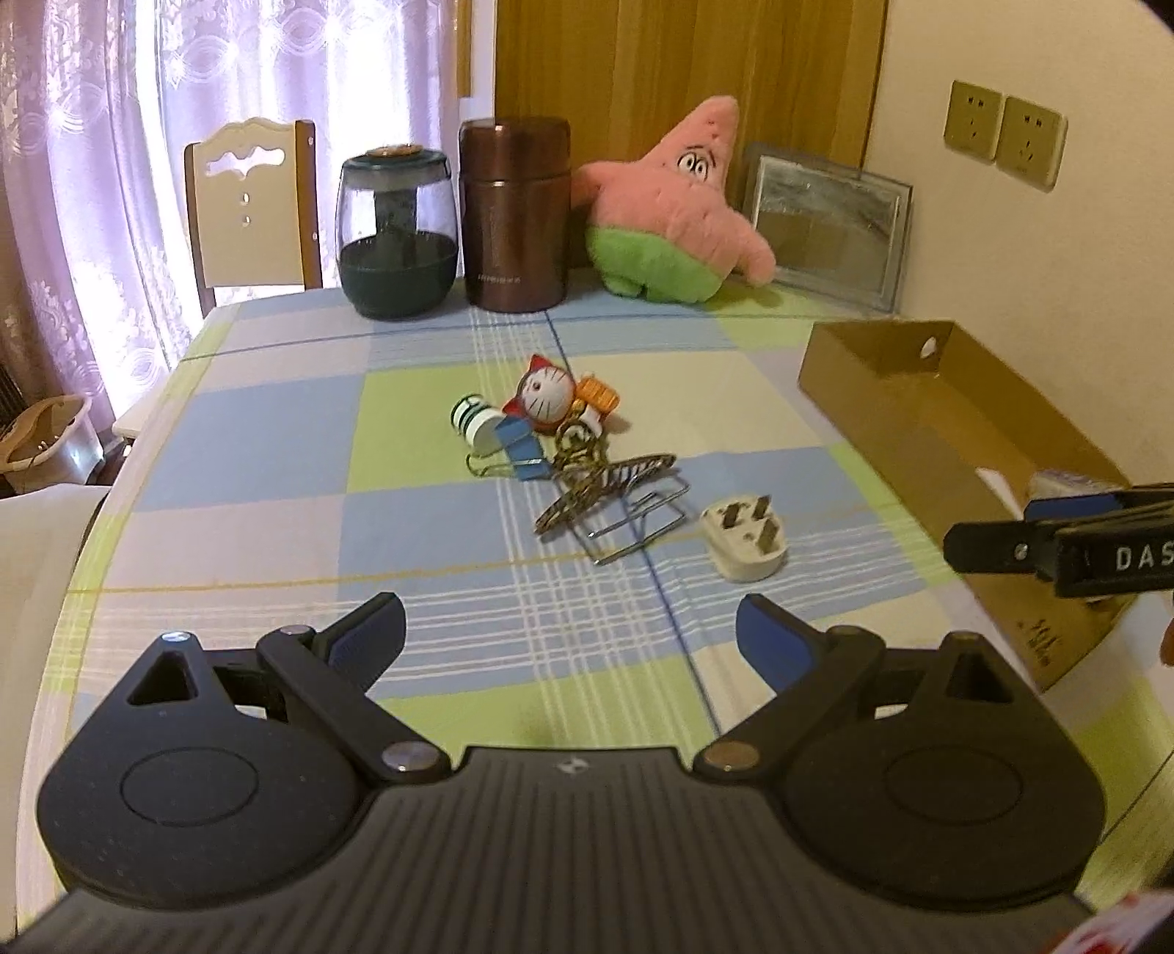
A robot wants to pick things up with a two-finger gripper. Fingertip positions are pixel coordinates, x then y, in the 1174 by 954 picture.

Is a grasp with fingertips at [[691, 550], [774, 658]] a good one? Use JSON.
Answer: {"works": false, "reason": "slips"}

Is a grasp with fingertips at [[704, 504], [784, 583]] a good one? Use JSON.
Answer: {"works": true}

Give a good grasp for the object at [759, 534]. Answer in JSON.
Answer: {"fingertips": [[685, 517], [796, 565]]}

